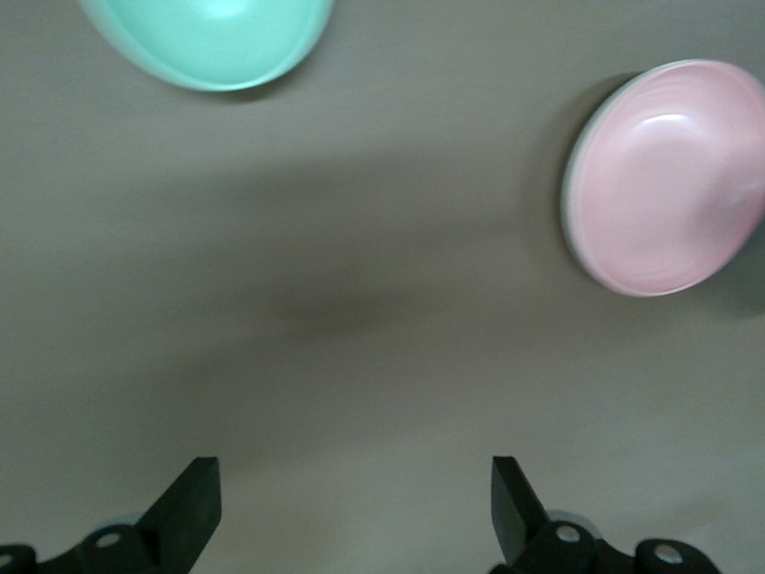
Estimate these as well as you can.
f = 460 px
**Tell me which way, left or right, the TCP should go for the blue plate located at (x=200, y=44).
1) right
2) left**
2

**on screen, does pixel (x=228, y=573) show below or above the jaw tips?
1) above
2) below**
2

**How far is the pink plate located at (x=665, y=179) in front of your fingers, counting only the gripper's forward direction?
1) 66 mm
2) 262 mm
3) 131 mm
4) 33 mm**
2

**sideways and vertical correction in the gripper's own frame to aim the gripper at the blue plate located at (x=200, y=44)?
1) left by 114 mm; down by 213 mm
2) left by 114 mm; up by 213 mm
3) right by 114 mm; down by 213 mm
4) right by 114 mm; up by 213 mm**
2

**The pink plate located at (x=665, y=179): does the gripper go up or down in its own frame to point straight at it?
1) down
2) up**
2

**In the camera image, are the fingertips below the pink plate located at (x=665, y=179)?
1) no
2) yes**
2

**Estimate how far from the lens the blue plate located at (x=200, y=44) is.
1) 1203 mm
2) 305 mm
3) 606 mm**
2

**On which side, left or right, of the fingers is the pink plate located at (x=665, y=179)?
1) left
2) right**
2

